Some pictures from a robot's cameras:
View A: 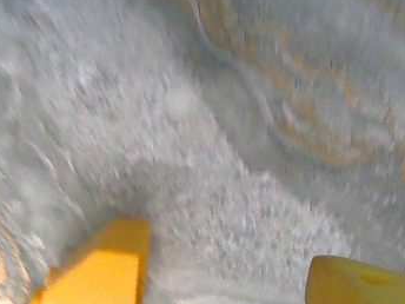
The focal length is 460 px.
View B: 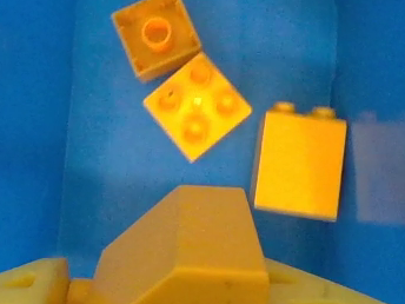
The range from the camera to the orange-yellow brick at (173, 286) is 0.062 m.
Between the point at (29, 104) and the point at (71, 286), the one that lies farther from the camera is the point at (29, 104).
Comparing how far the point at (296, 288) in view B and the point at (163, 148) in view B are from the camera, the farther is the point at (163, 148) in view B.
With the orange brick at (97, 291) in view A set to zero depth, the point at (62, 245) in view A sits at 0.029 m.
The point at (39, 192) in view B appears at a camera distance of 0.195 m.
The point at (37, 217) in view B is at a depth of 0.195 m.
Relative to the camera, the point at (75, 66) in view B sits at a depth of 0.223 m.
